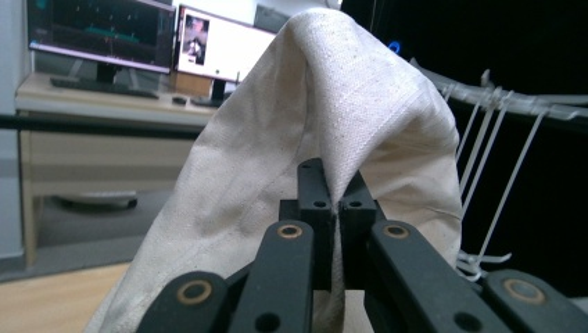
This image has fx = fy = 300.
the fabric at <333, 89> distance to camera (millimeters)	100
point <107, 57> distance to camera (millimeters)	1516
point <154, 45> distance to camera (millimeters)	1618
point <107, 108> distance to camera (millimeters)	1201
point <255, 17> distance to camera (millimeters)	4792
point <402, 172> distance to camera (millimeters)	164
